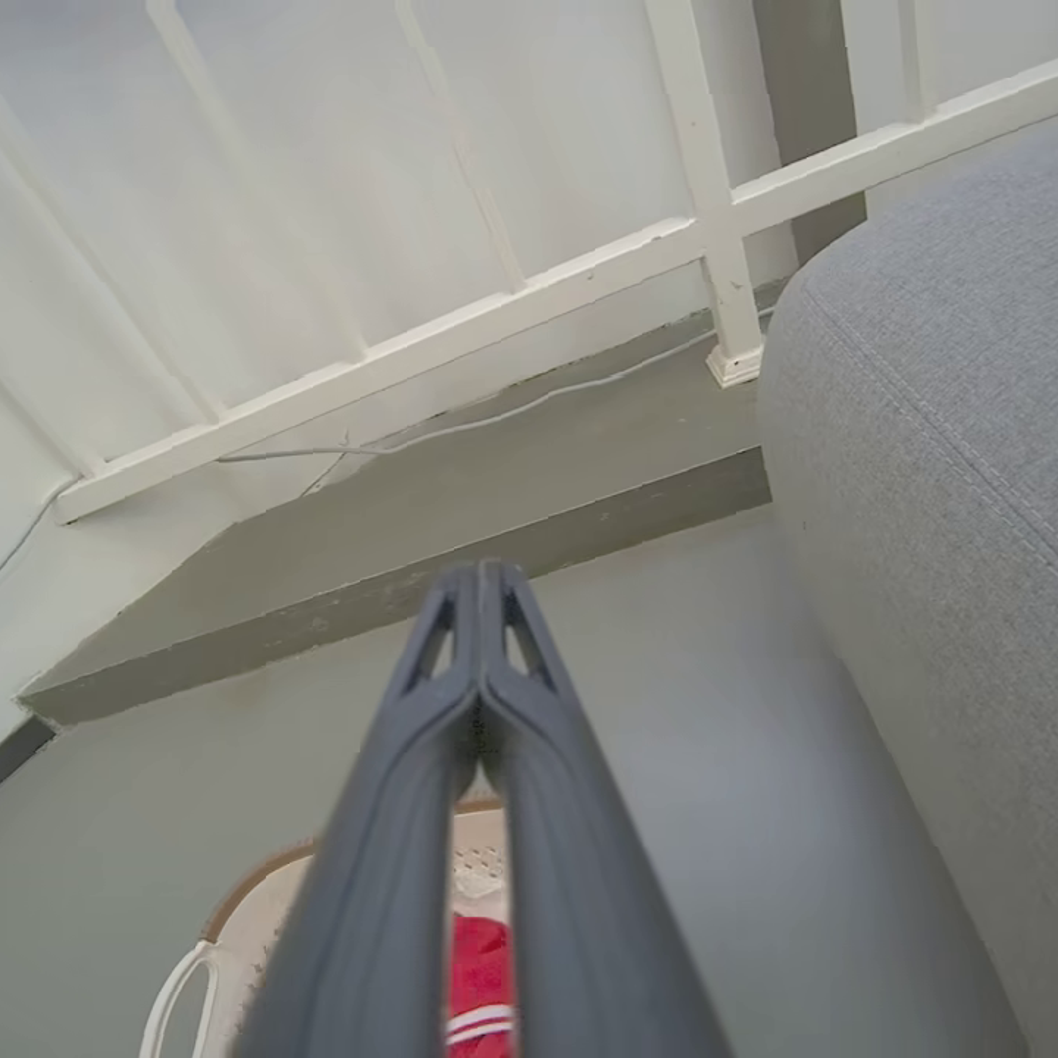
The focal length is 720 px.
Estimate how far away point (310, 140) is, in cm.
89.0
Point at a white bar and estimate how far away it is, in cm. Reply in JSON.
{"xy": [653, 252], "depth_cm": 71.7}
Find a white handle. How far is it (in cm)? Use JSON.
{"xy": [202, 952], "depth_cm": 45.6}
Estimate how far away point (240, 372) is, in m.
1.060
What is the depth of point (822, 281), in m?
0.396
